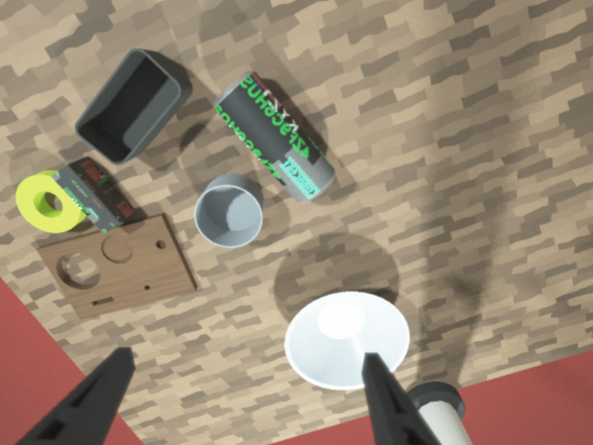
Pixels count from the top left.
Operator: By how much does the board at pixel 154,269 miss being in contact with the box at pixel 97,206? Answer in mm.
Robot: 5 mm
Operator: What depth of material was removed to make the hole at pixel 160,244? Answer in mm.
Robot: 6 mm
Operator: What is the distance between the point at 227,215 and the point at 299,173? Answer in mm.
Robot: 116 mm
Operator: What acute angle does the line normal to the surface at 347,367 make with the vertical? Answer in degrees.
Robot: 48°
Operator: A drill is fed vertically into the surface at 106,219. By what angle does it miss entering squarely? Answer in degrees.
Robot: 0°
